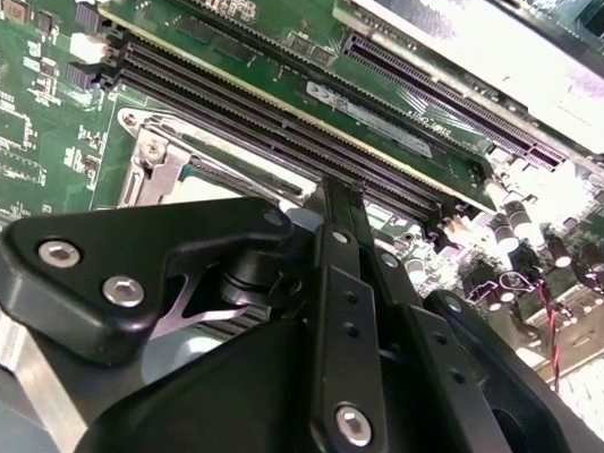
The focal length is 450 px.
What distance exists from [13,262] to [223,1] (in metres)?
0.110

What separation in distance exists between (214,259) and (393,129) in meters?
0.081

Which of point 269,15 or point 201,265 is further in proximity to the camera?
point 269,15

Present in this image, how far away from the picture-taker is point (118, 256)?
0.078m

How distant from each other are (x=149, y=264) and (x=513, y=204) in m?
0.155

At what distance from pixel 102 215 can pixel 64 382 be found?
0.032 m

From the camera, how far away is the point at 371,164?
0.172 meters

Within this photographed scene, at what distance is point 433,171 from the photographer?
14.4 cm

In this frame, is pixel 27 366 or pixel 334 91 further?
pixel 334 91

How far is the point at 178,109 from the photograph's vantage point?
0.165 meters

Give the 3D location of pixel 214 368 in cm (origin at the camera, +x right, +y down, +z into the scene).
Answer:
(-1.4, 2.2, 7.0)

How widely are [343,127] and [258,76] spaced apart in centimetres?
2.9

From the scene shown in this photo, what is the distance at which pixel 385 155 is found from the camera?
13.7 cm

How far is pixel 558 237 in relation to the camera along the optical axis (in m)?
0.192

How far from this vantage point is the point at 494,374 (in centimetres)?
10.1

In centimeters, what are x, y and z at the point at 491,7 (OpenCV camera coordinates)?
(3.2, -3.7, 7.6)

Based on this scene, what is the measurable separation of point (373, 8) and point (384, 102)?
3.35 inches

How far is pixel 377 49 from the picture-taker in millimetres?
139

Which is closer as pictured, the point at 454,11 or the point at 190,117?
the point at 454,11

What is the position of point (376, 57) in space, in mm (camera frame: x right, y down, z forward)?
(24, -54, 143)

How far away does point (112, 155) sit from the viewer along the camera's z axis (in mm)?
186

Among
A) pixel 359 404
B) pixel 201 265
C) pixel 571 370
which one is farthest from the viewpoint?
pixel 571 370

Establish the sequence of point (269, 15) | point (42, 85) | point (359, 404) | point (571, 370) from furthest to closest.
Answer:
point (571, 370) > point (42, 85) > point (269, 15) > point (359, 404)
